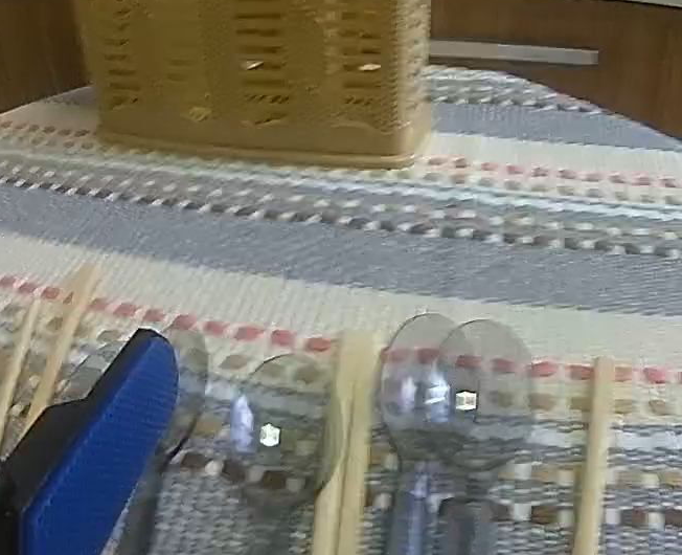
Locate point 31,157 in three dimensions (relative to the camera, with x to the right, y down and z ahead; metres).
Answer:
(-0.181, -0.061, 0.338)

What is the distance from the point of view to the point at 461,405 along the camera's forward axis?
202 millimetres

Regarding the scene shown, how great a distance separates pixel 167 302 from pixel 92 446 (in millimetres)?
161

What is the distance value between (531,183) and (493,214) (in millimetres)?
32

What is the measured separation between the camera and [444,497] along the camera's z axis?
0.18m

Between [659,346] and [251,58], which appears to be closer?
[659,346]

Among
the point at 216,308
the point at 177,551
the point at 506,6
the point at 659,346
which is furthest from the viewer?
the point at 506,6

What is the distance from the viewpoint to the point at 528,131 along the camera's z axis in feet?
1.08

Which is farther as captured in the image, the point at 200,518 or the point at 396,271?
the point at 396,271

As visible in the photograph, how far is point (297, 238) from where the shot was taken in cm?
27.4

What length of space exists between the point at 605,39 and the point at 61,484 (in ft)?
1.40

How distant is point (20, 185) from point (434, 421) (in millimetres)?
251

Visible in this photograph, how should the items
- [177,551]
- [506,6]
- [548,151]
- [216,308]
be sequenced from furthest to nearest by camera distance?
[506,6], [548,151], [216,308], [177,551]

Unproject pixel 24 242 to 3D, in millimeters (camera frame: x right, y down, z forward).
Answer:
(-151, -11, 279)

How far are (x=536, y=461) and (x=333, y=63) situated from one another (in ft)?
0.64

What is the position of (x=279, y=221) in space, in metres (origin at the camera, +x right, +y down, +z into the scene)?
(-0.027, -0.024, 0.284)

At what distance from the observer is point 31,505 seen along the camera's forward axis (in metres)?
0.07

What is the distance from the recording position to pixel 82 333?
9.25 inches

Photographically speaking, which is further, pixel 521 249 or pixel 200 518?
pixel 521 249

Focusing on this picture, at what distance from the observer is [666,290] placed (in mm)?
233

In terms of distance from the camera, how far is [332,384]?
0.21 meters

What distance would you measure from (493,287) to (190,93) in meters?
0.18

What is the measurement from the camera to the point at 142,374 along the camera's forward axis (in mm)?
107
